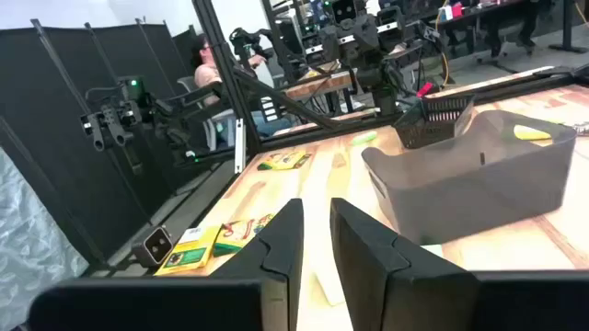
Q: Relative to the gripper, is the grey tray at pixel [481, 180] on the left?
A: no
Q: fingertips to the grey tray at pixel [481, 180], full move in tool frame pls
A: 6.6 inches to the right, 2.3 inches down, 6.4 inches forward
